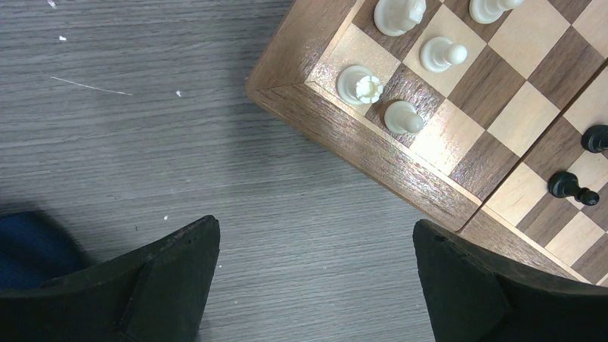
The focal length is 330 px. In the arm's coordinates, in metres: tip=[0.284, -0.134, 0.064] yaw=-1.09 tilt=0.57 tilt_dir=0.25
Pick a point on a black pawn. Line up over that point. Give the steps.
Black pawn: at (564, 188)
Going straight down, the gripper lands at: (304, 188)
Gap right in the picture ≈ 0.142 m
Gap up in the picture ≈ 0.004 m
Picture right, in the arm's axes = (cos(yaw), sin(yaw)) = (cos(-1.09), sin(-1.09)) = (0.462, -0.887)
Picture up, in the arm's axes = (-sin(yaw), cos(yaw)) = (0.887, 0.462)
Move = gap right × picture right + gap up × picture up = 0.142 × (0.462, -0.887) + 0.004 × (0.887, 0.462) = (0.069, -0.124) m
Goal = tip + move = (0.284, -0.134) + (0.069, -0.124) = (0.353, -0.258) m
Distance to move = √(0.069² + (-0.124)²) = 0.142 m
Lined up before moving (within 0.02 m)? 0.142 ≥ 0.02, so no
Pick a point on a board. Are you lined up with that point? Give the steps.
Board: at (588, 236)
Going straight down, the gripper lands at: (304, 188)
Gap right in the picture ≈ 0.179 m
Gap up in the picture ≈ -0.033 m
Picture right, in the arm's axes = (cos(yaw), sin(yaw)) = (cos(-1.09), sin(-1.09)) = (0.462, -0.887)
Picture up, in the arm's axes = (-sin(yaw), cos(yaw)) = (0.887, 0.462)
Move = gap right × picture right + gap up × picture up = 0.179 × (0.462, -0.887) + (-0.033) × (0.887, 0.462) = (0.053, -0.174) m
Goal = tip + move = (0.284, -0.134) + (0.053, -0.174) = (0.337, -0.308) m
Distance to move = √(0.053² + (-0.174)²) = 0.182 m
Lined up (within 0.02 m)? 0.182 ≥ 0.02, so no
